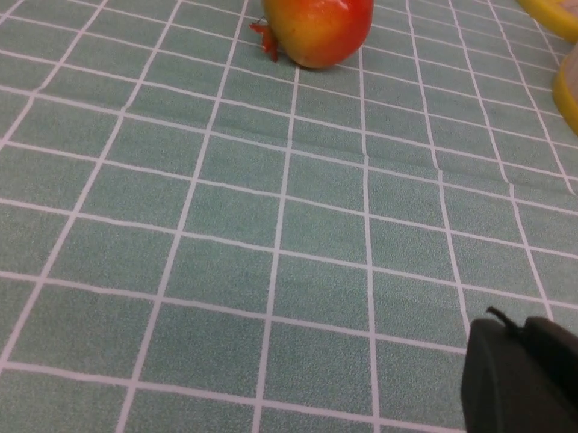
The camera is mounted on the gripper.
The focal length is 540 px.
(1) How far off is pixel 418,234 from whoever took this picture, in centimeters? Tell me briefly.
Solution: Pixel 418,234 is at a depth of 30.1 centimeters.
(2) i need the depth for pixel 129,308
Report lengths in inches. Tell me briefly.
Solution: The z-distance from the camera to pixel 129,308 is 9.0 inches.
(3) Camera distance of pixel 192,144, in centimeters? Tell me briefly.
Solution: The z-distance from the camera to pixel 192,144 is 30.9 centimeters.
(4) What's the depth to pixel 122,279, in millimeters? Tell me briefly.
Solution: Seen from the camera, pixel 122,279 lies at a depth of 238 millimeters.
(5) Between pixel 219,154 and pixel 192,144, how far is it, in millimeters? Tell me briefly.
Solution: The distance from pixel 192,144 to pixel 219,154 is 16 millimeters.
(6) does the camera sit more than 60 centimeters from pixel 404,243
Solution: No.
